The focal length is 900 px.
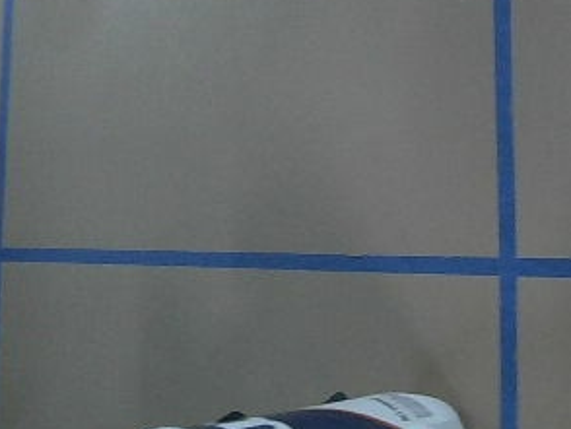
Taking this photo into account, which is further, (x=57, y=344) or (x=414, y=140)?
(x=57, y=344)

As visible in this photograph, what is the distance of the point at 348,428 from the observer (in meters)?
0.37

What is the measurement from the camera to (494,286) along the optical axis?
1.548 feet

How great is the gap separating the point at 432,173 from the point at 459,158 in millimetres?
18

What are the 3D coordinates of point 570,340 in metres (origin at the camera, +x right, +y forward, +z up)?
(0.145, 0.447, -0.065)

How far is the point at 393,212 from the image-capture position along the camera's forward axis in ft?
1.67

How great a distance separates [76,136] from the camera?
657 millimetres

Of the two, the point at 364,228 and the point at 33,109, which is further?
the point at 33,109

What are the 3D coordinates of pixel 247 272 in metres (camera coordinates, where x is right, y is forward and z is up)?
(-0.023, 0.565, -0.036)

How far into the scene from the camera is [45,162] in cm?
67.4

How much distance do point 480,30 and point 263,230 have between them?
0.595 ft

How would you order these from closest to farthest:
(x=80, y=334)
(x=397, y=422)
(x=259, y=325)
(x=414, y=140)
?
(x=397, y=422), (x=414, y=140), (x=259, y=325), (x=80, y=334)

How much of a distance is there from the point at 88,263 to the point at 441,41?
0.974ft

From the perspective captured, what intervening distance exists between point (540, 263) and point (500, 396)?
74 millimetres

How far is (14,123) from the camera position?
0.69 m

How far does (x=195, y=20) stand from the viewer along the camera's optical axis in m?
0.60

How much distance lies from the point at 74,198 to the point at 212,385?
0.17m

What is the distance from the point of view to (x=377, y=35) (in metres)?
0.52

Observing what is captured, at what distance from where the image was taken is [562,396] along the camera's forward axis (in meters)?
0.45

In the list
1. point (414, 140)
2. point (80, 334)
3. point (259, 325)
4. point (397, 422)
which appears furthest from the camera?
point (80, 334)

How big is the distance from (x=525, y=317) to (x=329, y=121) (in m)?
0.17

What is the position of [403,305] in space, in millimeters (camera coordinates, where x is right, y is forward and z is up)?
(66, 502, -51)

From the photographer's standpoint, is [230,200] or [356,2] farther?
[230,200]
